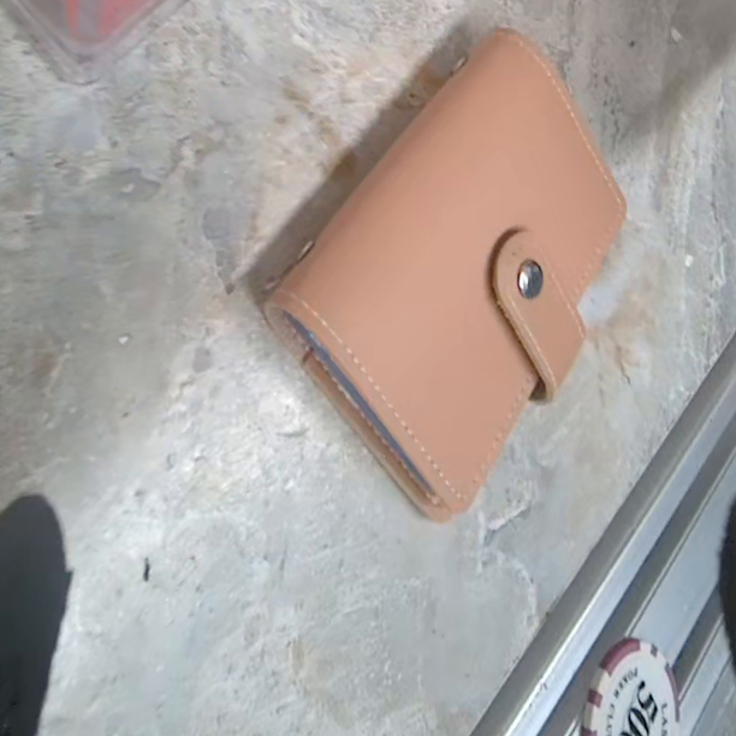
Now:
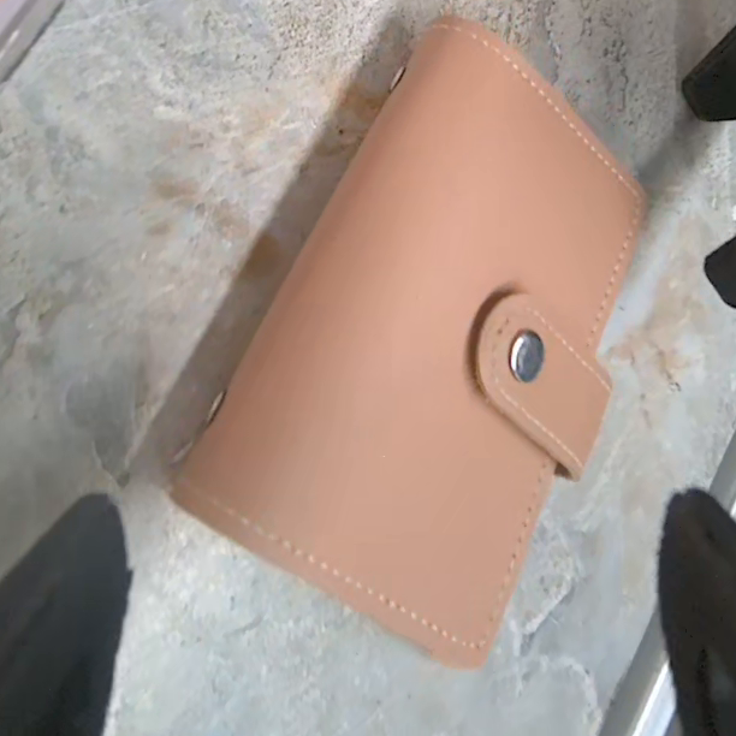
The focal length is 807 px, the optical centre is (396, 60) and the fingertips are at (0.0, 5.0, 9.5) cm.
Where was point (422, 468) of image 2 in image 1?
[445, 341]
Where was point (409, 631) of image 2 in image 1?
[410, 481]
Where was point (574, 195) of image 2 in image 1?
[577, 188]
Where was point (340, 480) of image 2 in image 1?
[388, 324]
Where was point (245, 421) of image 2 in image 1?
[330, 259]
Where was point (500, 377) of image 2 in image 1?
[510, 287]
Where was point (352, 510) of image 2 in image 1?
[393, 349]
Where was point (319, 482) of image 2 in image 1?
[375, 324]
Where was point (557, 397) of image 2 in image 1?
[548, 322]
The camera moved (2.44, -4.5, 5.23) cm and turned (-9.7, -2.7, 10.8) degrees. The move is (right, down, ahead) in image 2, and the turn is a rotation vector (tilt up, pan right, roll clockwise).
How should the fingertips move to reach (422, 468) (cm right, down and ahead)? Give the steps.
In image 1: (445, 341)
Lens distortion: small
Without the rotation = (445, 341) rotated by (9.7, 2.7, -10.8) degrees = (518, 180)
Shift in y = 180 − 468 = -288 px
Pixels from centre = 180 − 60 = 120 px
Depth = (focal length × move down − pixels from centre × move ahead) / shift = (807 × (-4.5) − 120 × 5.23) / (-288) = (-3631.5 − 627.6) / (-288) = -4259.1 / (-288) = 14.8 cm
Right of the camera ≈ 0.5 cm
Down from the camera ≈ 7.0 cm
From the fingertips = (right, down, depth) − fingertips = (0.5, 7.0, 14.8) − (0.0, 5.0, 9.5) = (0.5, 2.0, 5.3) cm
Would the fingertips close on that exact spot? no
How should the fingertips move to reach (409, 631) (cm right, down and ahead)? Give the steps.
In image 1: (410, 481)
Lens distortion: small
Without the rotation = (410, 481) rotated by (9.7, 2.7, -10.8) degrees = (507, 309)
Shift in y = 309 − 631 = -322 px
Pixels from centre = 309 − 60 = 249 px
Depth = (focal length × move down − pixels from centre × move ahead) / shift = (807 × (-4.5) − 249 × 5.23) / (-322) = (-3631.5 − 1302.27) / (-322) = -4933.77 / (-322) = 15.3 cm
Right of the camera ≈ 0.3 cm
Down from the camera ≈ 10.1 cm
From the fingertips = (right, down, depth) − fingertips = (0.3, 10.1, 15.3) − (0.0, 5.0, 9.5) = (0.3, 5.1, 5.8) cm
Would the fingertips close on that exact spot? no
